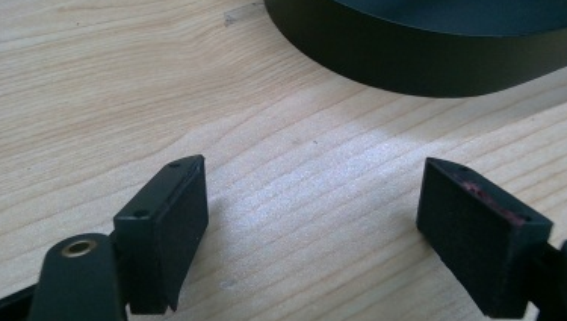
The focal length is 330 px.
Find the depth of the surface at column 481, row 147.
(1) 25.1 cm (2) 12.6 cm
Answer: 2
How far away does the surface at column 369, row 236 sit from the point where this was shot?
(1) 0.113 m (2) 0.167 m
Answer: 1
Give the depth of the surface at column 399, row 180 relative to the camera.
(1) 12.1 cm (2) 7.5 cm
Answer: 1
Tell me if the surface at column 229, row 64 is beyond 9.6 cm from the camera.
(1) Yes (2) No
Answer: 1
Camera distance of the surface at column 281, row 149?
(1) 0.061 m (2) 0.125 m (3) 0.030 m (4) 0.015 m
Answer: 2
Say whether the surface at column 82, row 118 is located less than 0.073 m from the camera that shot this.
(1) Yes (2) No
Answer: 2
